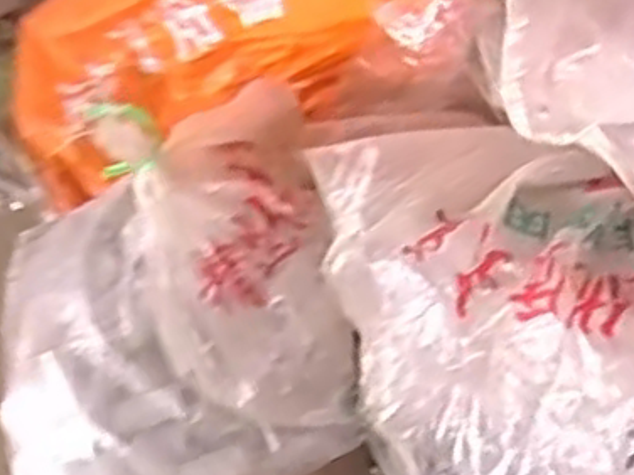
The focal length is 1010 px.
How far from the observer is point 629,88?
89.8cm

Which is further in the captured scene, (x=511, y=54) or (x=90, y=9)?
(x=90, y=9)

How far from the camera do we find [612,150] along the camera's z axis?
1017 millimetres

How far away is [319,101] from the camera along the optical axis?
133.5cm

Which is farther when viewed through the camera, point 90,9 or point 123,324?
point 90,9

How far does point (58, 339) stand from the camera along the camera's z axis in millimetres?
1185

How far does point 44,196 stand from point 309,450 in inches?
24.30

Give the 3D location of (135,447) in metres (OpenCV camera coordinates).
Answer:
(-0.204, 0.236, 1.129)

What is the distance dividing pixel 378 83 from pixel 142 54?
36.9 centimetres

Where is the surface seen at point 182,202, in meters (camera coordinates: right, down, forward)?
(-0.141, -0.036, 1.052)

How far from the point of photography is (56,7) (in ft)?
4.554

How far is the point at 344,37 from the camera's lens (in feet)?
3.848

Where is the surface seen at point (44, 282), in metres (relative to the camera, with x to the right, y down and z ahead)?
(-0.357, 0.059, 1.305)

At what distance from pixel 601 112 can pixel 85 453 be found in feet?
2.263

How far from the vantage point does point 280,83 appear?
4.087 feet

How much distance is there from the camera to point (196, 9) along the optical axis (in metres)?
1.246

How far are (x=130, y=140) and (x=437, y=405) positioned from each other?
0.405m

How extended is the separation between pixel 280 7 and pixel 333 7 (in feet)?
0.282

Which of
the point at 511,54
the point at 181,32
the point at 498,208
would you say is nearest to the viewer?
the point at 511,54

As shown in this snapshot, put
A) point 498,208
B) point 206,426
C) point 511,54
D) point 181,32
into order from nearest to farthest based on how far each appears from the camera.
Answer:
point 511,54, point 498,208, point 206,426, point 181,32

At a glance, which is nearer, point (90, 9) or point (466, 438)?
point (466, 438)

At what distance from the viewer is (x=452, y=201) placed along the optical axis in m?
1.041
